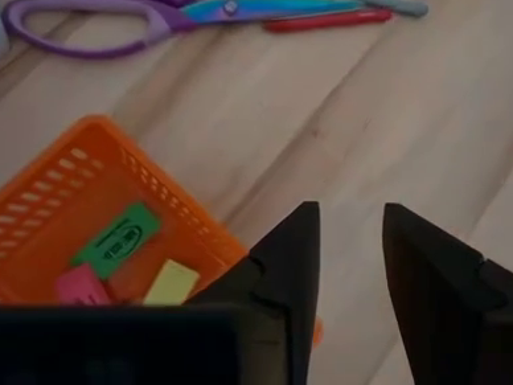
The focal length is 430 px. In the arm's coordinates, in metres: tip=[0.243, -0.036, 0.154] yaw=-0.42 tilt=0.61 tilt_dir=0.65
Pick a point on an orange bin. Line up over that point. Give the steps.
Orange bin: at (50, 192)
Going straight down, the gripper lands at: (250, 226)
Error right in the picture ≈ -0.103 m
Error up in the picture ≈ 0.017 m
Picture right, in the arm's axes = (cos(yaw), sin(yaw)) = (cos(-0.42), sin(-0.42)) = (0.913, -0.408)
Picture up, in the arm's axes = (-sin(yaw), cos(yaw)) = (0.408, 0.913)
Move = error right · picture right + error up · picture up = -0.103 · (0.913, -0.408) + 0.017 · (0.408, 0.913) = (-0.087, 0.058) m
Target = tip + move = (0.243, -0.036) + (-0.087, 0.058) = (0.156, 0.022) m
Distance to move = √((-0.087)² + 0.058²) = 0.105 m
Already lined up (within 0.02 m)? 0.105 ≥ 0.02, so no
